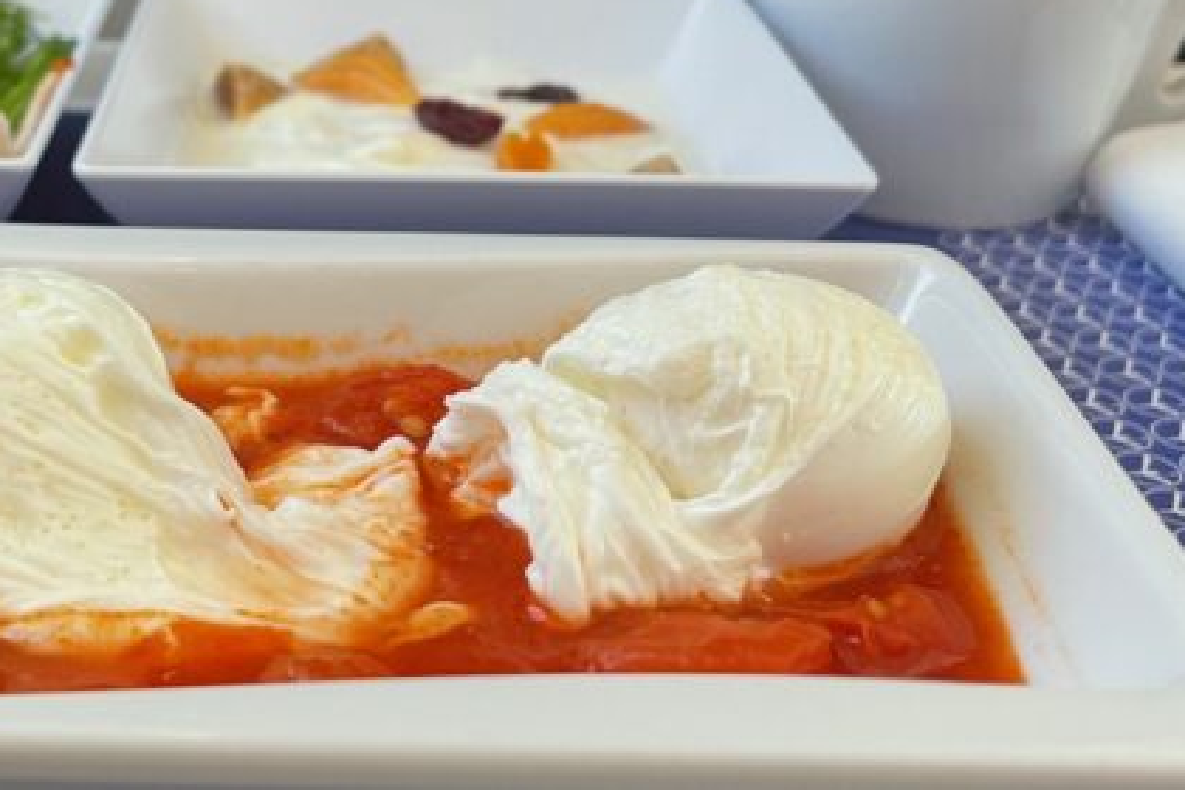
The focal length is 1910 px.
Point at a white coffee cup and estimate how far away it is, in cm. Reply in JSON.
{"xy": [1003, 21], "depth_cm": 26.7}
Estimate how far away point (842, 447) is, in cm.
19.8
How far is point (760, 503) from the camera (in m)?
0.20
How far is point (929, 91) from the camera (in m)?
0.28
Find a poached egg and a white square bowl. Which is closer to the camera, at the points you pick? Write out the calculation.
Poached egg: pixel (94, 483), depth: about 19.6 cm
White square bowl: pixel (450, 29), depth: about 32.6 cm
Comparison: 19.6 < 32.6
Closer: poached egg
